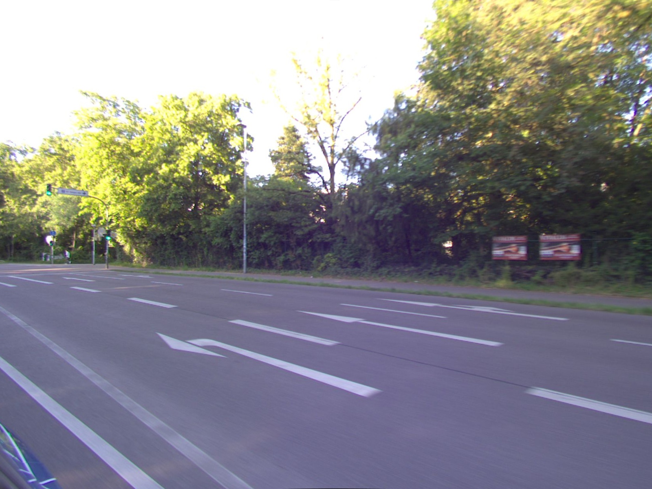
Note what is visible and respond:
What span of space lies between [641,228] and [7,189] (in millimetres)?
75247

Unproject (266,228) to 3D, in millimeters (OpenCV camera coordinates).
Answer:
(-3610, -959, 24717)

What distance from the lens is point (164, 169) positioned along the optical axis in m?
29.4

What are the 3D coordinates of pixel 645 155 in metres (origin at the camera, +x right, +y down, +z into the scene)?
(9.88, -2.69, 12.30)

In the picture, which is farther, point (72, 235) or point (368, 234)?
point (72, 235)

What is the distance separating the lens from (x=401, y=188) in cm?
1760

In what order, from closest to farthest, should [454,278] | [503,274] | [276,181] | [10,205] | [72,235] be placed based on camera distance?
[503,274], [454,278], [276,181], [72,235], [10,205]

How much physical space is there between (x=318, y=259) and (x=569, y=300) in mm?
13064

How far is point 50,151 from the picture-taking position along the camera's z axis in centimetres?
5604

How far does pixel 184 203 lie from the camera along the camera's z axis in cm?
2999

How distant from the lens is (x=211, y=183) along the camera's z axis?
1228 inches

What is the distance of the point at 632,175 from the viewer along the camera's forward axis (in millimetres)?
12351

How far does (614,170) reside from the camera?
12.8 meters

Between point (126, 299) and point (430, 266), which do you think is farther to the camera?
point (430, 266)

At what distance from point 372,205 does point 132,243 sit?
97.5ft

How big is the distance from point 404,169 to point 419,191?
2075 millimetres

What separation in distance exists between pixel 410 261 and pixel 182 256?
63.0ft

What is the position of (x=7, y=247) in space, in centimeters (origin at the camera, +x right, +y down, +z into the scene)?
(-5200, 54, 6782)

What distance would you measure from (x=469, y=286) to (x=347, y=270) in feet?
22.2

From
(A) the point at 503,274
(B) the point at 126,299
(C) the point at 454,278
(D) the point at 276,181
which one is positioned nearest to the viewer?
(B) the point at 126,299

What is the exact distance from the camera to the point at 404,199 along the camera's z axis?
695 inches

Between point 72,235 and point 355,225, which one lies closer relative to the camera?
point 355,225

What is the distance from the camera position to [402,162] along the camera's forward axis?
609 inches
